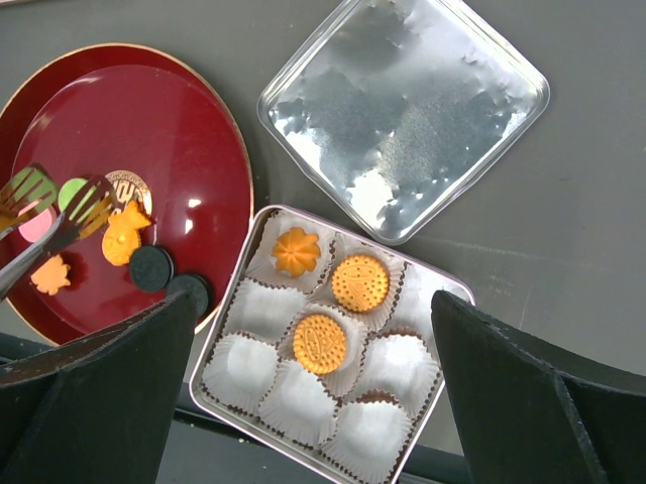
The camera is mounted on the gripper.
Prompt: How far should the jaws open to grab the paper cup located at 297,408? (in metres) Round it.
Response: Looks like 0.06 metres.

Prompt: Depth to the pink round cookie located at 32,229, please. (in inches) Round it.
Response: 16 inches from the camera.

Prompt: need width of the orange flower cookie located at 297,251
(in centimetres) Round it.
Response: Best guess: 4 centimetres.

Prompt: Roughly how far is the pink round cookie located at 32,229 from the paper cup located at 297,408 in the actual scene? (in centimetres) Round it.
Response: 33 centimetres

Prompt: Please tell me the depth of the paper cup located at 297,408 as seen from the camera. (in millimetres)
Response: That's 348 millimetres.

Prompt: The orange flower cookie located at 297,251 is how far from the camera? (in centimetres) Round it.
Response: 35 centimetres from the camera.

